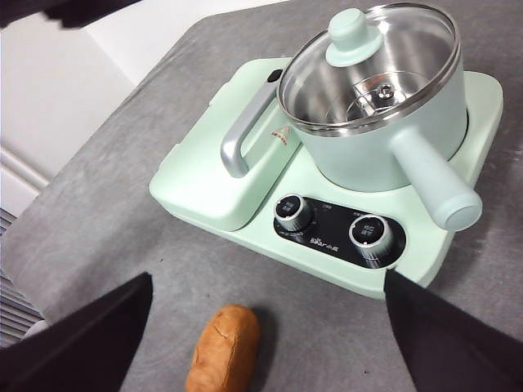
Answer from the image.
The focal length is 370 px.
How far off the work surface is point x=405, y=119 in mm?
131

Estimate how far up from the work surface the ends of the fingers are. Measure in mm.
232

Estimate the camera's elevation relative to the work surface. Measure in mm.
334

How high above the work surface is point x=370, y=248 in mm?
70

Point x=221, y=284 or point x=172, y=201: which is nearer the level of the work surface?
point x=221, y=284

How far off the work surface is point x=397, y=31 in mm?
147

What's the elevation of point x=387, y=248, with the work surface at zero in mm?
62

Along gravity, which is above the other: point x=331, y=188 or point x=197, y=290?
point x=331, y=188

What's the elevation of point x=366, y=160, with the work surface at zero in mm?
103

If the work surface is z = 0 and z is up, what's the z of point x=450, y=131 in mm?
87

